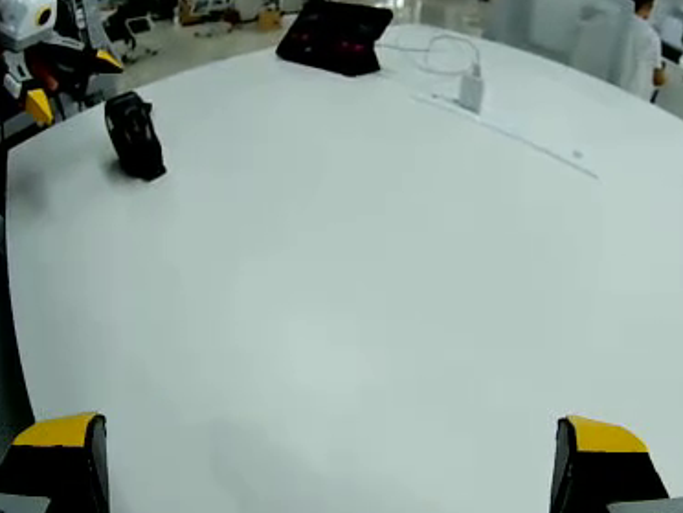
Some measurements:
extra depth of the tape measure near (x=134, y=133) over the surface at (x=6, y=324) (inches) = 4.6
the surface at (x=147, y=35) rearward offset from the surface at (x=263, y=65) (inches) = 122.1
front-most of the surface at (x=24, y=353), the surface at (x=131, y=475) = surface at (x=131, y=475)
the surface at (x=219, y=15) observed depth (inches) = 154.9
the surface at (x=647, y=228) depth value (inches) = 12.9
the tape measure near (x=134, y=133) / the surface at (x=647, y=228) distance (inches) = 22.5
